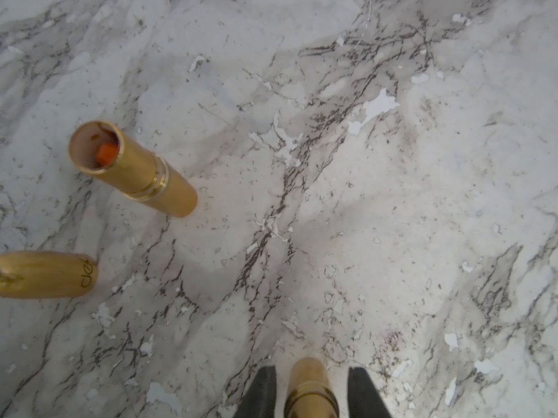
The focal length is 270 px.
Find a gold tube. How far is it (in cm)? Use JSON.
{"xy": [138, 173], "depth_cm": 9.2}
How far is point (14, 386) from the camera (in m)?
0.12
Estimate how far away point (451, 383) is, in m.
0.13
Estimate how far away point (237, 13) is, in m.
0.15
